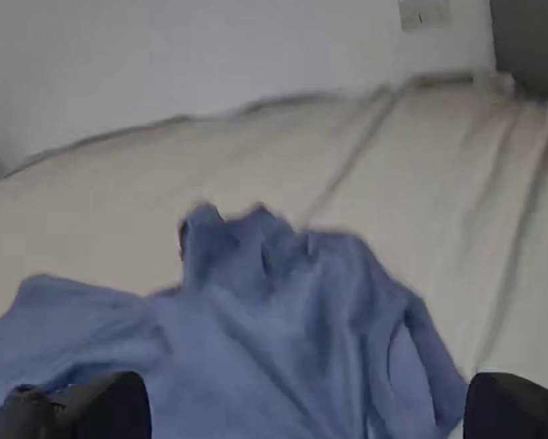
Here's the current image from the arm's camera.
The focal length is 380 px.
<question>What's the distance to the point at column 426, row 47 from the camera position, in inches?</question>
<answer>roughly 46.2 in</answer>
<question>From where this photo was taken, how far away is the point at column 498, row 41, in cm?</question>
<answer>roughly 104.6 cm</answer>
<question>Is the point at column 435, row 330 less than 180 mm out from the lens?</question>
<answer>no</answer>
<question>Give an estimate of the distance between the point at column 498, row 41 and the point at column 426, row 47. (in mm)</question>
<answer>roughly 259 mm</answer>
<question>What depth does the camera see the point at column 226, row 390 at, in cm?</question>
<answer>roughly 30.8 cm</answer>
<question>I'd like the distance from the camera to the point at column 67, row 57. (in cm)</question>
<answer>roughly 130.4 cm</answer>
